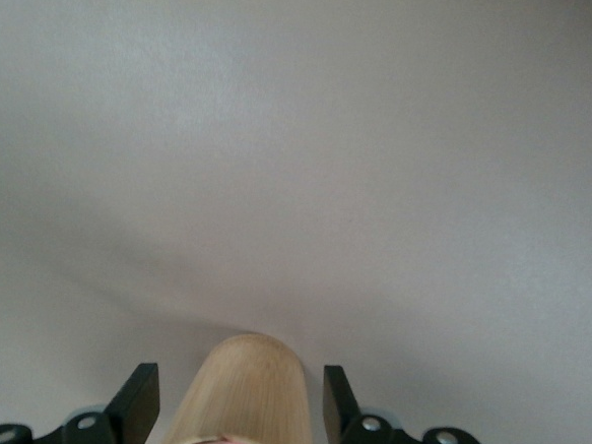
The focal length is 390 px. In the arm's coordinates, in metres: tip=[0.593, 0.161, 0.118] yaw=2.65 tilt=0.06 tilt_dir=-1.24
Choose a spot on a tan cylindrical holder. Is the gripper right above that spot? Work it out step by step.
Tan cylindrical holder: pixel (245, 397)
Going straight down, the gripper lands at: (260, 310)
Gap right in the picture ≈ -0.003 m
Gap up in the picture ≈ -0.018 m
Picture right, in the arm's axes = (cos(yaw), sin(yaw)) = (cos(2.65), sin(2.65)) = (-0.882, 0.472)
Picture up, in the arm's axes = (-sin(yaw), cos(yaw)) = (-0.472, -0.882)
Move = gap right × picture right + gap up × picture up = -0.003 × (-0.882, 0.472) + (-0.018) × (-0.472, -0.882) = (0.011, 0.014) m
Goal = tip + move = (0.593, 0.161) + (0.011, 0.014) = (0.604, 0.175) m
Length of the move = √(0.011² + 0.014²) = 0.018 m
Lined up (within 0.02 m)? 0.018 < 0.02, so yes
